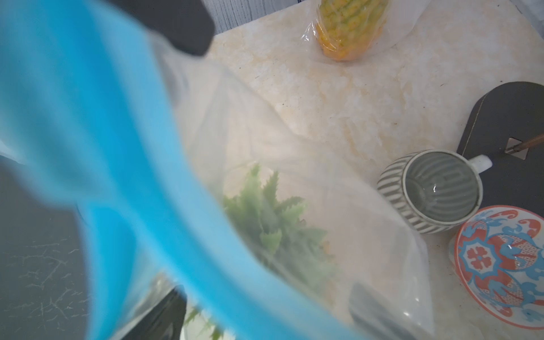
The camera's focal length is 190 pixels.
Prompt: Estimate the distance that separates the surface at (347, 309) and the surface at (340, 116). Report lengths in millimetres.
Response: 278 millimetres

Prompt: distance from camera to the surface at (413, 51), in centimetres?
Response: 34.0 centimetres

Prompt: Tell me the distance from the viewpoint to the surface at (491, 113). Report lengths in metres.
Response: 0.284 metres

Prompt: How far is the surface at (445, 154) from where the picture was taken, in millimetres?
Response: 233 millimetres

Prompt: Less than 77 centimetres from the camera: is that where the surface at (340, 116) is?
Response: Yes

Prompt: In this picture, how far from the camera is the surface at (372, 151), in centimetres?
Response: 31.4 centimetres

